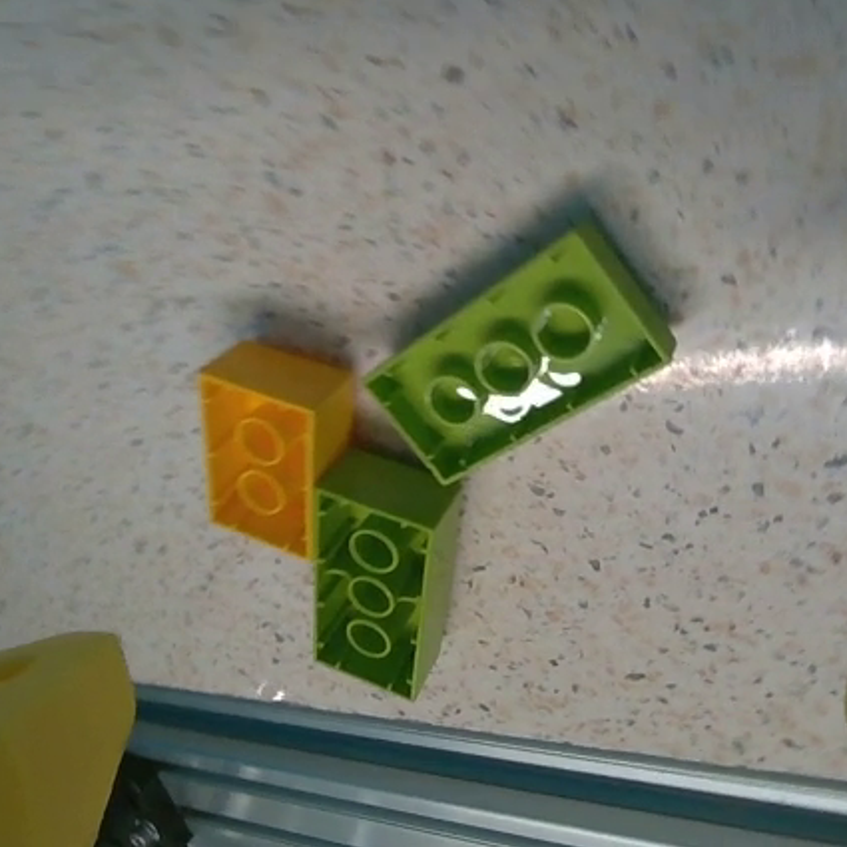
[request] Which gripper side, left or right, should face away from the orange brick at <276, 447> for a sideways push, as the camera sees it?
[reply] right
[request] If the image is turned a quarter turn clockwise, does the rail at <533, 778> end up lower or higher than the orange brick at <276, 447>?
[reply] lower
